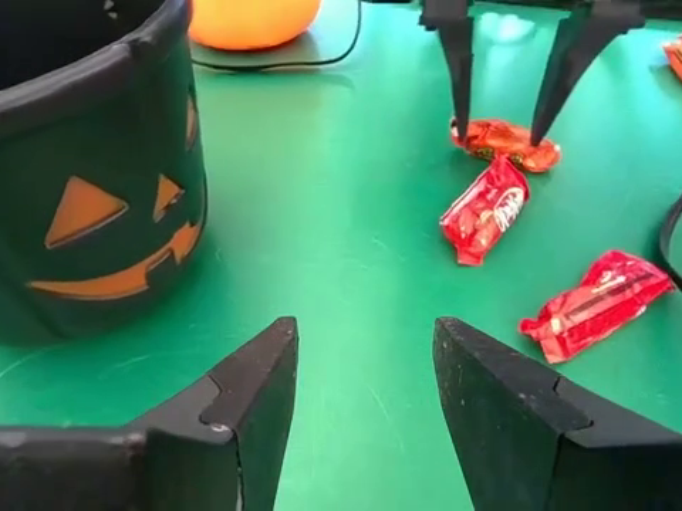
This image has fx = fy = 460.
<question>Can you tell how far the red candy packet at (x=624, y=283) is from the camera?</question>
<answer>225mm</answer>
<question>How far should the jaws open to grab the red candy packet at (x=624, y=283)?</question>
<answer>27mm</answer>
